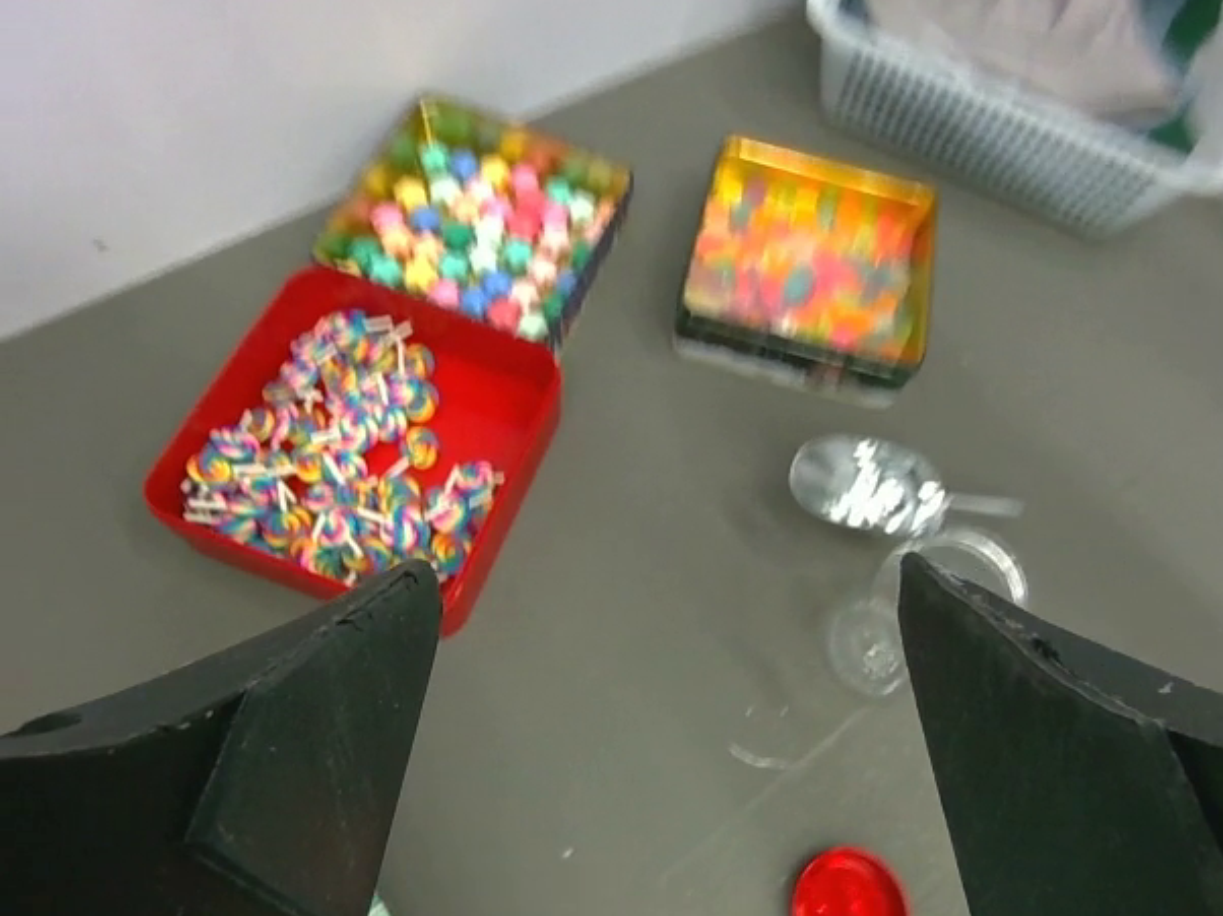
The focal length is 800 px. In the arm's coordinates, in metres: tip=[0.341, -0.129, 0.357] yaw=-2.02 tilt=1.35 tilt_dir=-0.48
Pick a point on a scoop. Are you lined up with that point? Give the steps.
Scoop: at (868, 484)
Where the gripper would land, going straight down: (607, 784)
Error right in the picture ≈ 0.154 m
Error up in the picture ≈ 0.170 m
Picture right, in the arm's axes = (cos(yaw), sin(yaw)) = (cos(-2.02), sin(-2.02)) = (-0.434, -0.901)
Picture up, in the arm's axes = (-sin(yaw), cos(yaw)) = (0.901, -0.434)
Move = error right · picture right + error up · picture up = 0.154 · (-0.434, -0.901) + 0.170 · (0.901, -0.434) = (0.086, -0.213) m
Goal = tip + move = (0.341, -0.129) + (0.086, -0.213) = (0.427, -0.342) m
Length of the move = √(0.086² + (-0.213)²) = 0.230 m
Lined up (within 0.02 m)? 0.230 ≥ 0.02, so no
